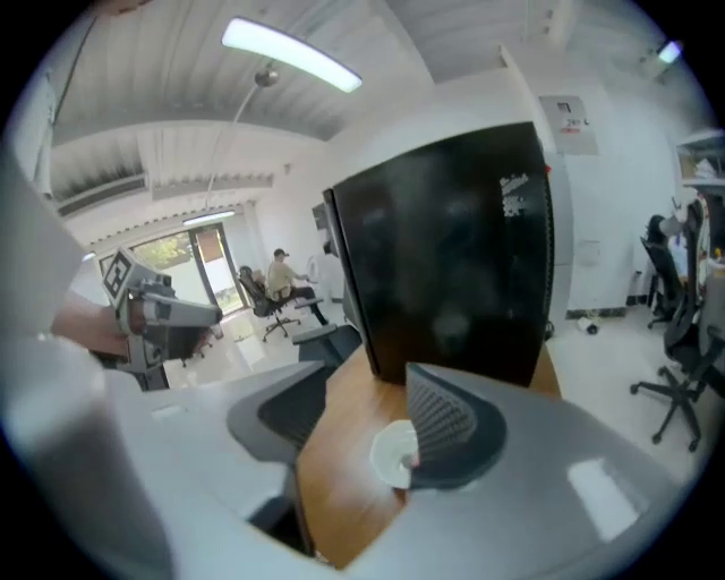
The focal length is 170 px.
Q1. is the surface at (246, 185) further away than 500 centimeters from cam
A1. no

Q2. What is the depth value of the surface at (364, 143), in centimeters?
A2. 185.5 centimeters

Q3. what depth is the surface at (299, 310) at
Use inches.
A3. 124.2 inches

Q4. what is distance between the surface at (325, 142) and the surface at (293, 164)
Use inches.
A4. 34.6 inches

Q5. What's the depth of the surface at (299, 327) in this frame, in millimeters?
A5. 2651 millimeters

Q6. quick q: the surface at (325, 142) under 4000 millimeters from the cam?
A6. yes

